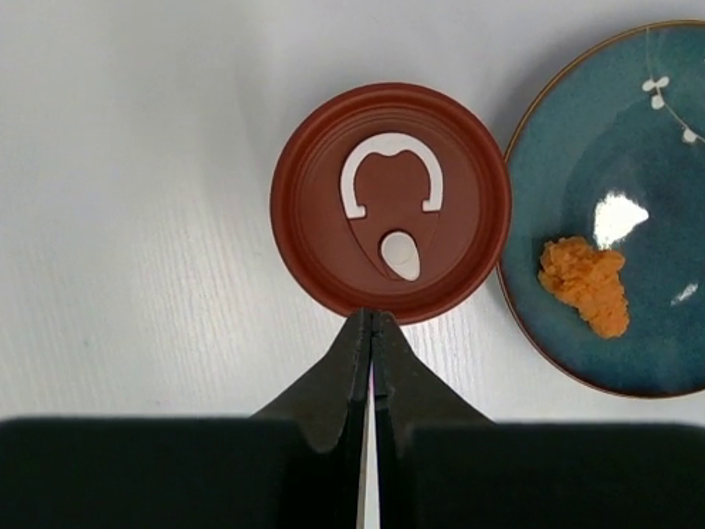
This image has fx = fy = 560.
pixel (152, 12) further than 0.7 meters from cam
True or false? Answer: false
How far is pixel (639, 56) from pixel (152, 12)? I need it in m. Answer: 0.264 meters
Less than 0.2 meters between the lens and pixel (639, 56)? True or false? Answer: false
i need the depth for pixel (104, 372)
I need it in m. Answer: 0.330 meters
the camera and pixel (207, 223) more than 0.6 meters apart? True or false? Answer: false
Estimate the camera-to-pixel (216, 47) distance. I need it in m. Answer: 0.300 meters
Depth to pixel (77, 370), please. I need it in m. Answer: 0.329 meters
